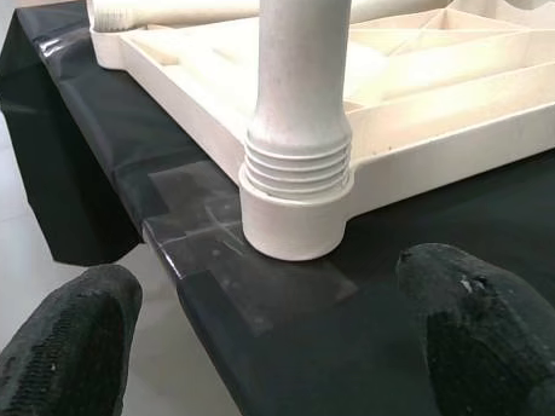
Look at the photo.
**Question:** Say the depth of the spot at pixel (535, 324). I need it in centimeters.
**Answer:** 6.9 cm

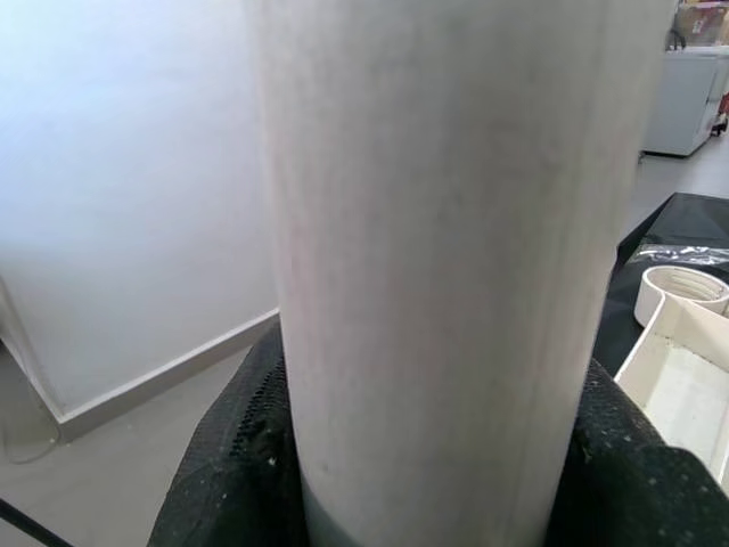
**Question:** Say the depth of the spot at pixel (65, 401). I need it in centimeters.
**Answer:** 109.3 cm

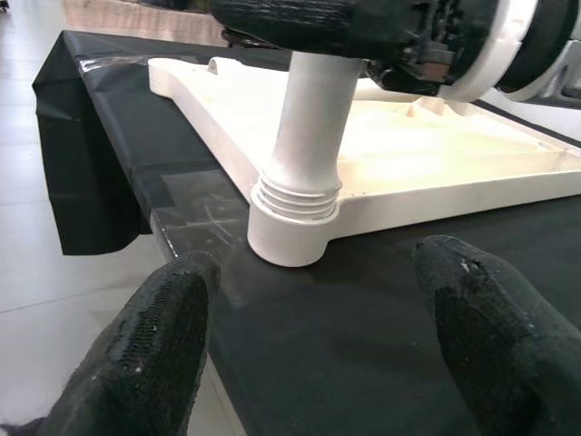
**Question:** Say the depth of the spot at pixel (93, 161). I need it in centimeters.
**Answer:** 68.8 cm

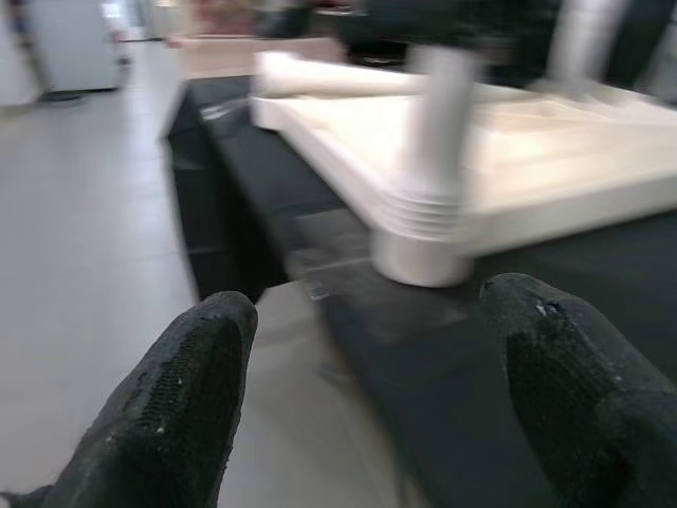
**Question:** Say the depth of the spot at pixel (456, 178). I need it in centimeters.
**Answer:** 22.1 cm

